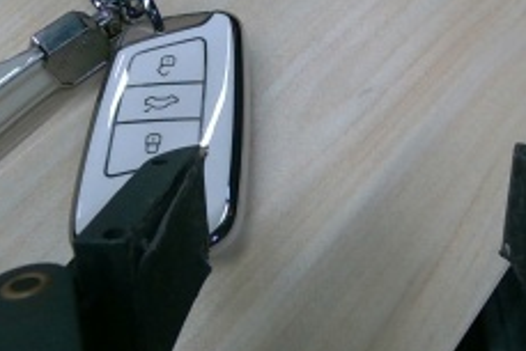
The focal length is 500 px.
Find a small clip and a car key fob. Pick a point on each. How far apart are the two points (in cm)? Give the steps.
Small clip: pixel (120, 8), depth ≈ 14.2 cm
Car key fob: pixel (171, 99), depth ≈ 12.4 cm
Difference in the image plane ≈ 3.4 cm
Depth difference = 14.2 - 12.4 = 1.8 cm
Distance = √(difference in the image plane² + depth difference²) = √(3.4² + 1.8²) = 3.8 cm
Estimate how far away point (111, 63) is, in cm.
13.1
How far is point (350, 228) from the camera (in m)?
0.129
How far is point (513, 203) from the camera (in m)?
0.094
